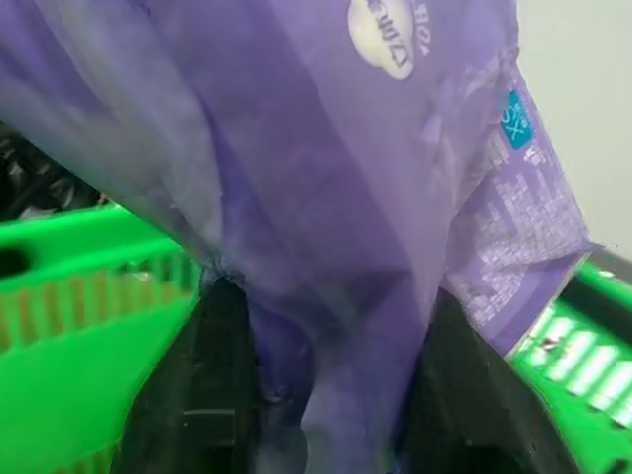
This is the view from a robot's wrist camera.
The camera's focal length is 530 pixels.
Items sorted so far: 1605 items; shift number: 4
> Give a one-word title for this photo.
Packaging
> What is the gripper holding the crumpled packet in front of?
Bright green plastic crates
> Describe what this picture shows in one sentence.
A dark gripper holds a crumpled purple plastic packet up close, with bright green slotted crates and a pale surface behind it.
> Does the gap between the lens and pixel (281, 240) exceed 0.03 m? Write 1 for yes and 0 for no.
1
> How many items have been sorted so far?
1605 items
